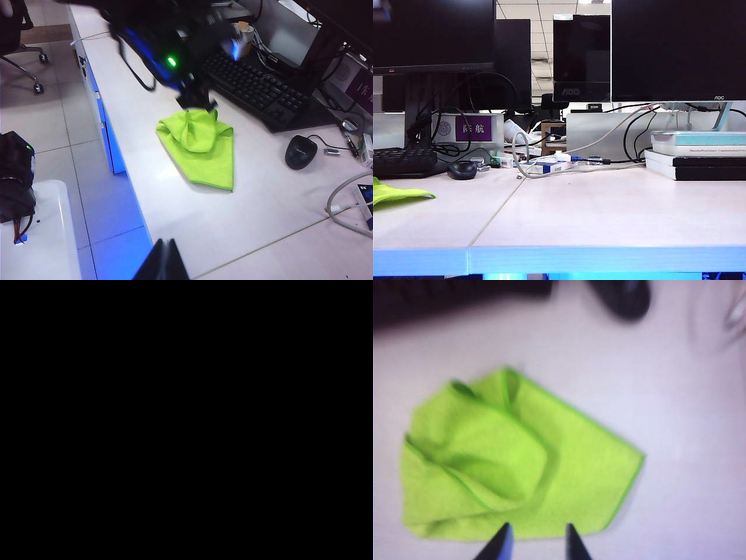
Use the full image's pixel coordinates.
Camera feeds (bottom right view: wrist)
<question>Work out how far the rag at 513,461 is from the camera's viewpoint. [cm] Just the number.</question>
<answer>26.0</answer>
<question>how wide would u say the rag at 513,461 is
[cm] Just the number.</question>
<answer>23.3</answer>
